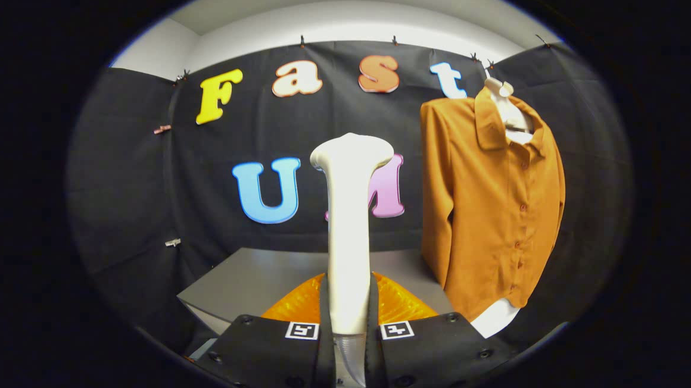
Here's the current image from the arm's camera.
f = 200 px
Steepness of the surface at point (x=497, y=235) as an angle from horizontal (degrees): 82°
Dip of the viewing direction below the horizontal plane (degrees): 11°
